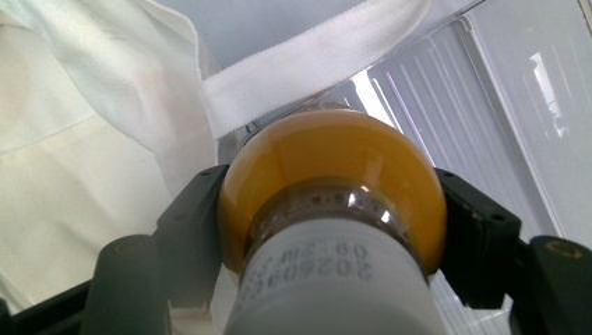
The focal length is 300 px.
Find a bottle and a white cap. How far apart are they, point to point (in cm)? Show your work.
Bottle: at (331, 205), depth ≈ 6.9 cm
White cap: at (334, 281), depth ≈ 5.1 cm
Difference in the image plane ≈ 1.1 cm
Depth difference = 6.9 - 5.1 = 1.8 cm
Total distance = √(difference in the image plane² + depth difference²) = √(1.1² + 1.8²) = 2.1 cm
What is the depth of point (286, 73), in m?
0.120
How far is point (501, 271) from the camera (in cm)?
7.3
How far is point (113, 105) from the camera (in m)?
0.153
